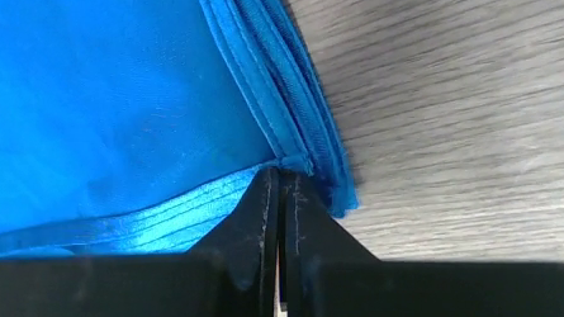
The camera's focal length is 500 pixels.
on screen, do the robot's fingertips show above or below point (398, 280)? above
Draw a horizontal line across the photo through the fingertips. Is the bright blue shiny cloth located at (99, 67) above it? yes
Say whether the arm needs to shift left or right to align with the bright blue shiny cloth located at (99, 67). left
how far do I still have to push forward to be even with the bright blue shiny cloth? 0.029 m
